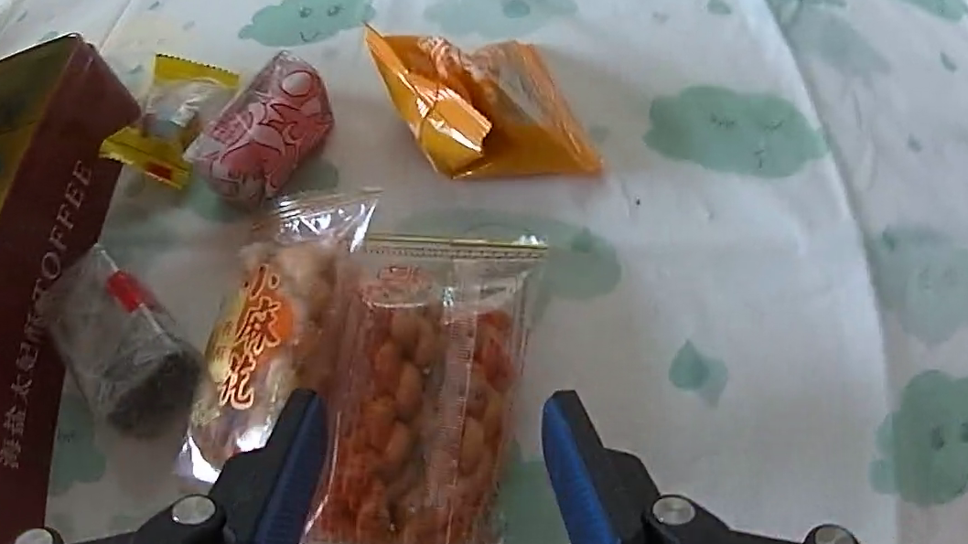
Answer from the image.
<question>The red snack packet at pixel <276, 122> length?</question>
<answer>End to end, the red snack packet at pixel <276, 122> spans about 5.2 cm.</answer>
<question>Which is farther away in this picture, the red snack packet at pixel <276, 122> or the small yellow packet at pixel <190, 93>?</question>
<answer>Of the pair the red snack packet at pixel <276, 122> and the small yellow packet at pixel <190, 93>, the one farther out is the small yellow packet.</answer>
